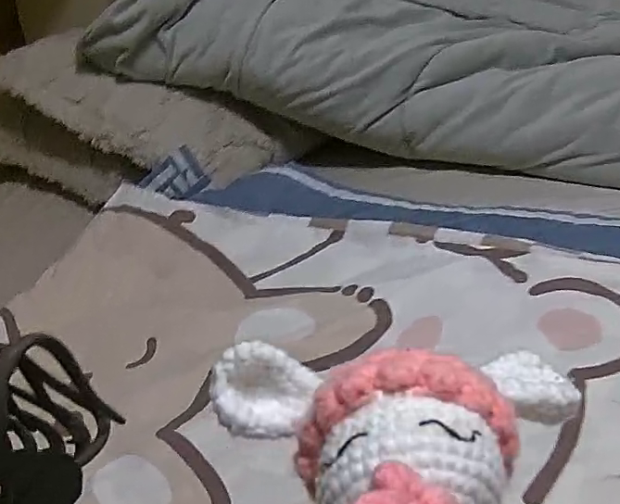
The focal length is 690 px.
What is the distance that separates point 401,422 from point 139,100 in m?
0.722

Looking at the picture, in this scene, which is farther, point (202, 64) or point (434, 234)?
point (202, 64)

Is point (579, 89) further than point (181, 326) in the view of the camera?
Yes

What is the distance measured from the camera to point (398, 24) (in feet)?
2.492

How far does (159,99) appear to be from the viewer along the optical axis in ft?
2.565

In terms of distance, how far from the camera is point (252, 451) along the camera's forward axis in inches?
16.59

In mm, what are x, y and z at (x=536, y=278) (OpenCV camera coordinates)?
(169, 18, 499)

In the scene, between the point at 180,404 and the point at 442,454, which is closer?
the point at 442,454

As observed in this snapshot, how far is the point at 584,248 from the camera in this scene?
0.522 m

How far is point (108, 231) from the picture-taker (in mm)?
661

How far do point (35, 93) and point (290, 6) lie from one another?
327 mm

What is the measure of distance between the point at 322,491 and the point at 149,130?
693 millimetres

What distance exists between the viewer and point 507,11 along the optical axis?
78.1cm

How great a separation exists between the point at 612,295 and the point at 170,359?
336 millimetres

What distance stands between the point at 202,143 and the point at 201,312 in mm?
269

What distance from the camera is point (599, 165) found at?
0.650 meters

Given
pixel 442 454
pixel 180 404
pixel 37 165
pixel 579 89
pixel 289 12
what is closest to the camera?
pixel 442 454

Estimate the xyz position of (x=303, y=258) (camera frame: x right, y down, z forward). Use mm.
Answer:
(-6, 5, 590)

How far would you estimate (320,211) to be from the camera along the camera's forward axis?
650 millimetres

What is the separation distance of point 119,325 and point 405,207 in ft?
0.925

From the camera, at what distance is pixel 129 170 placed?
787 mm

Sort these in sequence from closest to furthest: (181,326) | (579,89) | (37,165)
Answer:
(181,326) → (579,89) → (37,165)

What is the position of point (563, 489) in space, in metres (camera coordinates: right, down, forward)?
(0.138, 0.129, 0.342)
